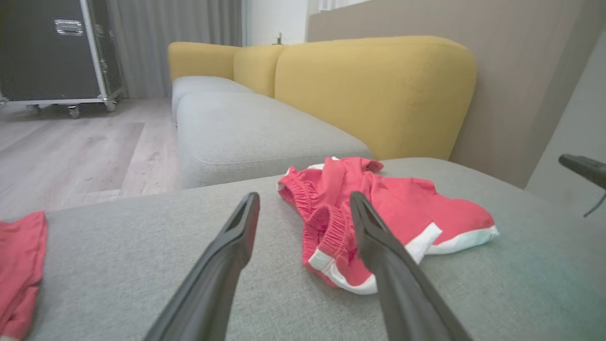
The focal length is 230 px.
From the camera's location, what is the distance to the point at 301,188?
0.26 metres

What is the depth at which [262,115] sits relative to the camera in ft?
2.81

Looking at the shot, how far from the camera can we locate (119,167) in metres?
1.16

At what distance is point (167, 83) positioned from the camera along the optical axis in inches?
114.93

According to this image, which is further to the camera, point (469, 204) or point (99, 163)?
point (99, 163)

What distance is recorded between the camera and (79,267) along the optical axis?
19.6 centimetres

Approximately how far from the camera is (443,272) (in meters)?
0.23

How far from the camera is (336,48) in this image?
3.207 ft

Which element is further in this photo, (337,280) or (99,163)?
(99,163)

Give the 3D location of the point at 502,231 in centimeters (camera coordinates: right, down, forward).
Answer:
(27.1, 6.9, 30.8)

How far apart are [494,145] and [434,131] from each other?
0.717ft

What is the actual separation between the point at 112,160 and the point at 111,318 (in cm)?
141.4

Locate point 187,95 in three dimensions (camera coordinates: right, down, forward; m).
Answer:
(-0.637, -0.471, 1.261)

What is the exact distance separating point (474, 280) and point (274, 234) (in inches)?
8.17

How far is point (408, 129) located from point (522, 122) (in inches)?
13.71

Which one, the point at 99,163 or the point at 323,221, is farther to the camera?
the point at 99,163

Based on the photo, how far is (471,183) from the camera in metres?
0.47

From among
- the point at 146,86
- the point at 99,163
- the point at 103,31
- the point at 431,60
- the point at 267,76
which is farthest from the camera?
the point at 146,86

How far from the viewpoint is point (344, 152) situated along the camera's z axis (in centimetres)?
70.1

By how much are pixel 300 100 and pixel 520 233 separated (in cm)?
110.7

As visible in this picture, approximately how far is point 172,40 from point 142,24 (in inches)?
13.17

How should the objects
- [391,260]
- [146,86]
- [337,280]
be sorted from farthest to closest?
1. [146,86]
2. [337,280]
3. [391,260]

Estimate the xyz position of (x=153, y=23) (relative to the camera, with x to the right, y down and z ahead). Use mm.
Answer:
(-1765, -1855, 2628)
